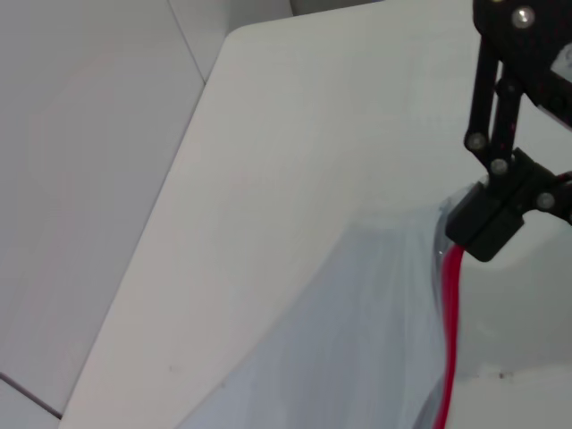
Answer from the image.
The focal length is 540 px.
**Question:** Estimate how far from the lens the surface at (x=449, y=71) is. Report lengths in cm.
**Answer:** The camera is 51.7 cm from the surface at (x=449, y=71).

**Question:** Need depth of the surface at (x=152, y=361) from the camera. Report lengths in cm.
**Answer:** 40.7 cm.

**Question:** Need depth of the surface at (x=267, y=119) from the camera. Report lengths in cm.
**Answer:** That's 55.2 cm.

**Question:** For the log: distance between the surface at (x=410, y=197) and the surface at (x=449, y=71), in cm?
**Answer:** About 15.9 cm, straight-line.

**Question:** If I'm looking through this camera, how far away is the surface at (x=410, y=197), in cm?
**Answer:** The camera is 43.3 cm from the surface at (x=410, y=197).

